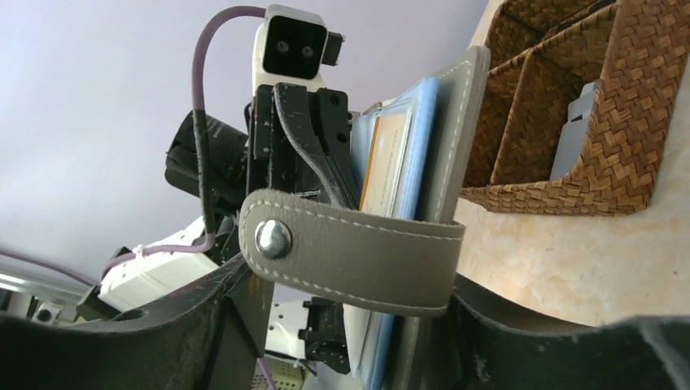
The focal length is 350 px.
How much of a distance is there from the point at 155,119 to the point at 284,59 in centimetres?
54.1

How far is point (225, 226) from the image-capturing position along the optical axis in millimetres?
339

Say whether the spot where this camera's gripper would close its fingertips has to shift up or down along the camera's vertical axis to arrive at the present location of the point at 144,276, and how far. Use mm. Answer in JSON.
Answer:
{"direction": "down", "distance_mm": 70}

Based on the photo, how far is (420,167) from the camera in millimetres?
76

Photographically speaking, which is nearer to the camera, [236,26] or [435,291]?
[435,291]

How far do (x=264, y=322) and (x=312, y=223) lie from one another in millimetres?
70

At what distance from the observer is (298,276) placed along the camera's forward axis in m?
0.07

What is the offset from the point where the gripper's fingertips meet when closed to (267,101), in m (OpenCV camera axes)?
(-0.047, -0.084, 0.083)

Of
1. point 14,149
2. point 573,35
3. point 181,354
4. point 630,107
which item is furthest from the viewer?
point 14,149

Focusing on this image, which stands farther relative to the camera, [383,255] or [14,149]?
[14,149]

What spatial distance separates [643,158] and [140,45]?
29.87 inches

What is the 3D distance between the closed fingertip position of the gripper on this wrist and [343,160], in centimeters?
6.7

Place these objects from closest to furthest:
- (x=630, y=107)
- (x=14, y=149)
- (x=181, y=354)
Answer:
(x=181, y=354), (x=630, y=107), (x=14, y=149)

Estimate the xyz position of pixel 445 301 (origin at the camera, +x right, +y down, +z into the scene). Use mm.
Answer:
(20, 21, 71)

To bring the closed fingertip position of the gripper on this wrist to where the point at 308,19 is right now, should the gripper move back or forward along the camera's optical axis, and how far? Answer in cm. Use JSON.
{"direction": "forward", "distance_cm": 9.1}

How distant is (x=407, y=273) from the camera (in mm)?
69

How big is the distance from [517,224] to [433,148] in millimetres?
369

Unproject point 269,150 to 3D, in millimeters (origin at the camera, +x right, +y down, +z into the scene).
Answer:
(-49, -30, 228)

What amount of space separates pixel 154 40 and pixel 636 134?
733 millimetres

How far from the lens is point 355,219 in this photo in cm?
6.8

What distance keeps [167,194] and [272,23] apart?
0.58m

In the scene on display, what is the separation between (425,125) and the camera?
0.07m

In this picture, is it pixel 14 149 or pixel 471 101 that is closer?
pixel 471 101

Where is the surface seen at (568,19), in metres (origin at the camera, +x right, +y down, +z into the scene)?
(0.277, -0.221, 0.432)

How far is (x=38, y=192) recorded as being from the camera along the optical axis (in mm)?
674

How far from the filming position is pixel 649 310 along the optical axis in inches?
9.75

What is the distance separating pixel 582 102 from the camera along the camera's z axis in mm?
352
